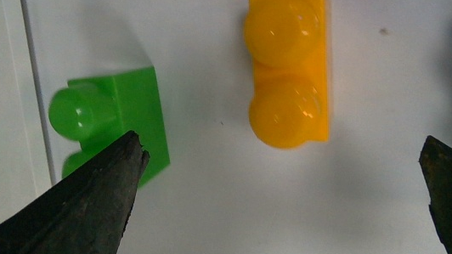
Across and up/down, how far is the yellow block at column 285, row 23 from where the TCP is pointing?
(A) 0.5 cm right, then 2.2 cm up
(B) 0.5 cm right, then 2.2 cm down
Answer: A
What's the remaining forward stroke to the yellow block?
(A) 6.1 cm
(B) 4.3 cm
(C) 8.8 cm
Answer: B
